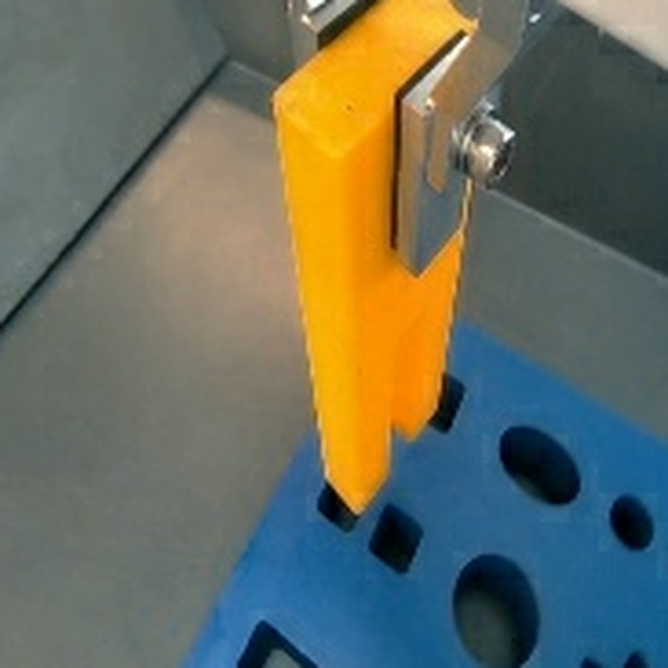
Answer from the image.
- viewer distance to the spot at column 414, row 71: 4.7 inches.
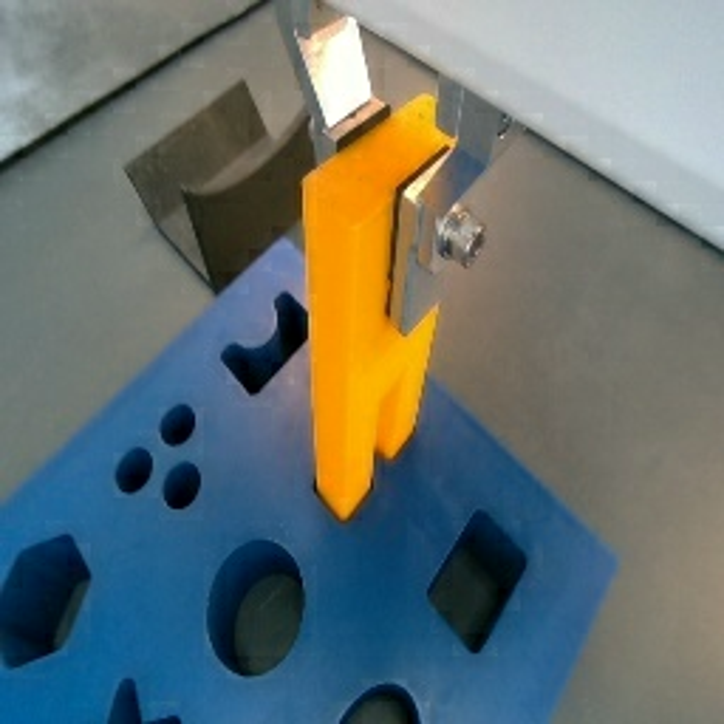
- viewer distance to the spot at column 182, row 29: 18.2 inches.
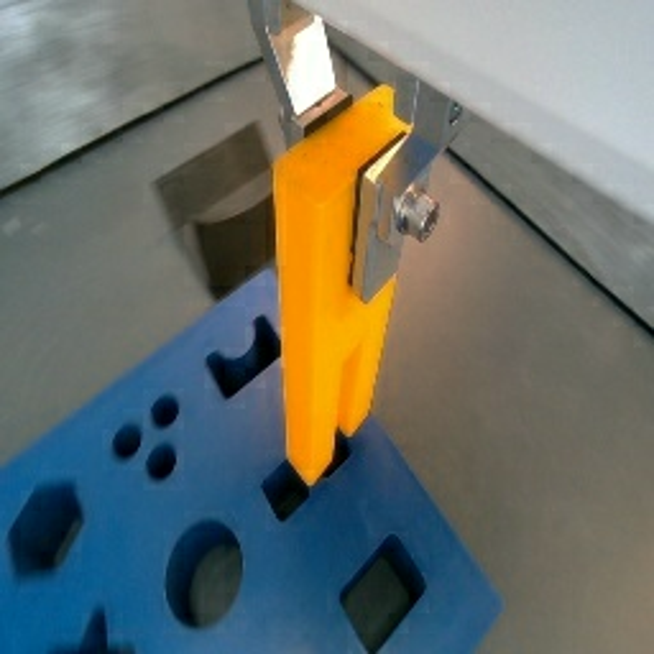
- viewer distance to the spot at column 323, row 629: 8.2 inches.
